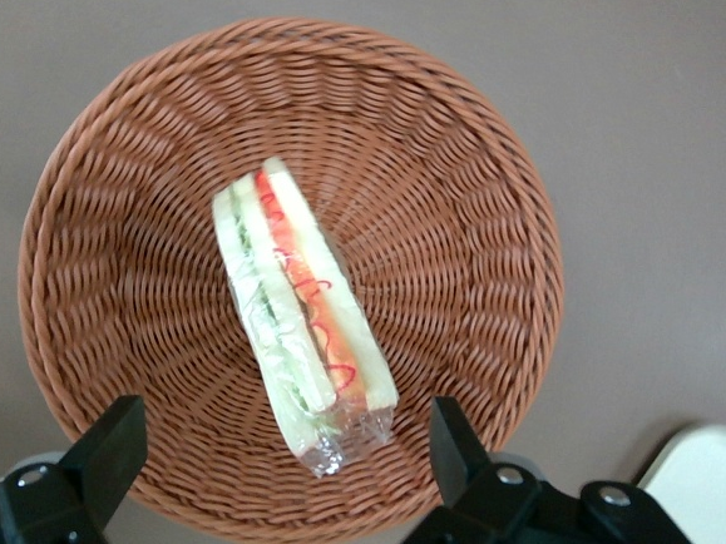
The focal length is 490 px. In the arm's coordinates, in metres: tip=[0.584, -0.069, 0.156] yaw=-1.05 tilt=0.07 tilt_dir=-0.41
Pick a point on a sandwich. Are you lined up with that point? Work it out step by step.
Sandwich: at (301, 320)
Where the gripper would land: (293, 361)
Offset right in the picture: about 0.004 m
Offset up in the picture: about 0.014 m
Picture right, in the arm's axes = (cos(yaw), sin(yaw)) = (cos(-1.05), sin(-1.05)) = (0.498, -0.867)
Picture up, in the arm's axes = (-sin(yaw), cos(yaw)) = (0.867, 0.498)
Move = offset right * picture right + offset up * picture up = 0.004 * (0.498, -0.867) + 0.014 * (0.867, 0.498) = (0.014, 0.004) m
Goal = tip + move = (0.584, -0.069) + (0.014, 0.004) = (0.598, -0.065) m
Length of the move = sqrt(0.014^2 + 0.004^2) = 0.015 m
Lined up (within 0.02 m)? 0.015 < 0.02, so yes
